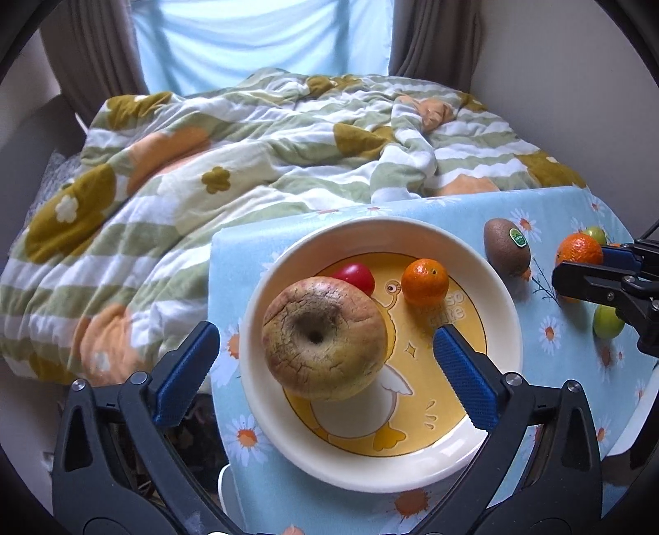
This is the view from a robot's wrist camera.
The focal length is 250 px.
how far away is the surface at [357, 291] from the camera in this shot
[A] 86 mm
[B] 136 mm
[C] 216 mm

B

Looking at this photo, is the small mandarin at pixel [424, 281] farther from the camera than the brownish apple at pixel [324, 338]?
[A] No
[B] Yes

B

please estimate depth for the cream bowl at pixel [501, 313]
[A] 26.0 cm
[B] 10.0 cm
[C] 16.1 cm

C

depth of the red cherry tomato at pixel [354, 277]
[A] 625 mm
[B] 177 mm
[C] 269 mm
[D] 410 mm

B

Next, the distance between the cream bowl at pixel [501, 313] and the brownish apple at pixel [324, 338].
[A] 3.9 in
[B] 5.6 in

B

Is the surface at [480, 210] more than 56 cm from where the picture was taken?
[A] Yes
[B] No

B

